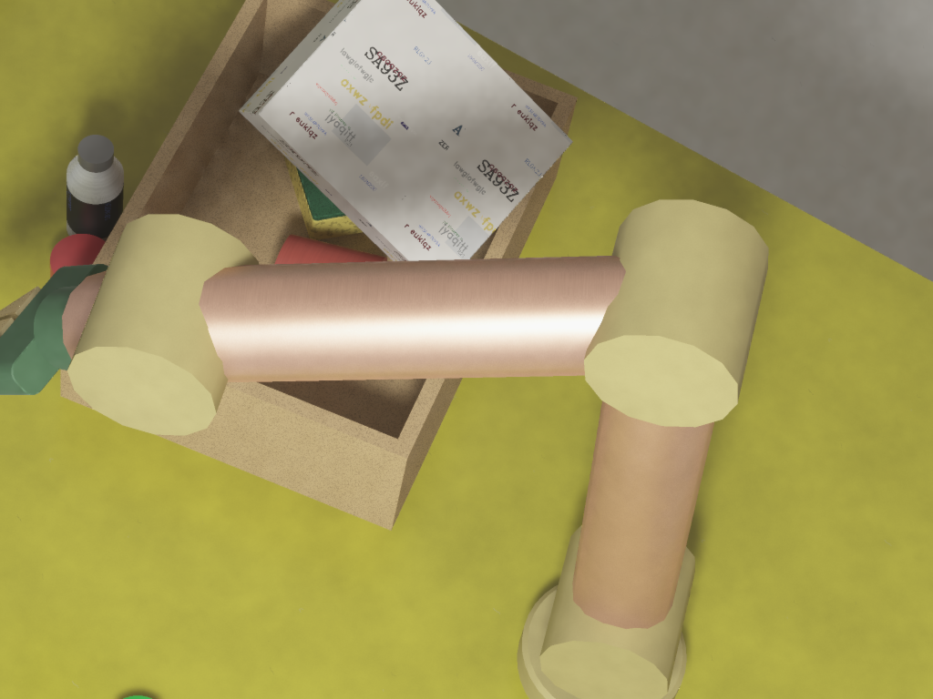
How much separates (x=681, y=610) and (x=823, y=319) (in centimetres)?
41.3

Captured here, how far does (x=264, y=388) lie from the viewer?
2.15 meters

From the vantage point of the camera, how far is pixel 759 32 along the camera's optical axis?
11.460 feet

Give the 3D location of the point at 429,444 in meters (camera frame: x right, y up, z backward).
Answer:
(-0.031, -0.080, -2.265)

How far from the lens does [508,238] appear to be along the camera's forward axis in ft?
7.41

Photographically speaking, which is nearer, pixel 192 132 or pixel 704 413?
pixel 704 413

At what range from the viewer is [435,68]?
7.262 ft

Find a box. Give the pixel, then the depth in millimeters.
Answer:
[406,126], 2211 millimeters

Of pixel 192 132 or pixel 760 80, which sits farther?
pixel 760 80

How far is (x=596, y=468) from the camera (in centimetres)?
190.8

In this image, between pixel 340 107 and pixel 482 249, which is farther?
pixel 482 249

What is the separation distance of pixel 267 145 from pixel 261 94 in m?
0.22

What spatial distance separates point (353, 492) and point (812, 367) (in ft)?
1.45

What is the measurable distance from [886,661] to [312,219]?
61.8cm

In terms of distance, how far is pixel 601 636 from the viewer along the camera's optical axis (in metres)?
2.04

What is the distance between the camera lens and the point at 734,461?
7.583 ft

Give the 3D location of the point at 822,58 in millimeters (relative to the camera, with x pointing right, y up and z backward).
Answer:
(459, 375, -3483)

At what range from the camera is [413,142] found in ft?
7.27
